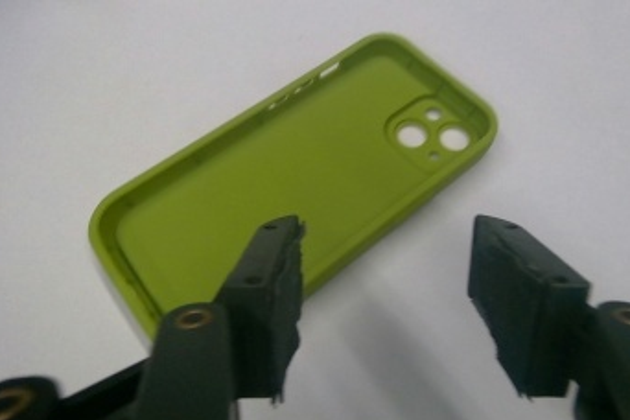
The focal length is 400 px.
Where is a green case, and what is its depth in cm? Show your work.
Pixel: (323, 157)
Endpoints: (123, 296), (463, 88)
Apparent span = √((463 − 123)² + (296 − 88)²) = 399 px
Actual span ≈ 15.9 cm
Distance from the camera = focal length × actual span / apparent span = 400 × 15.9 / 399 = 15.9 cm
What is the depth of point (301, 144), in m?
0.172
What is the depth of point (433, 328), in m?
0.141
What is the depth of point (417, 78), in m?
0.186
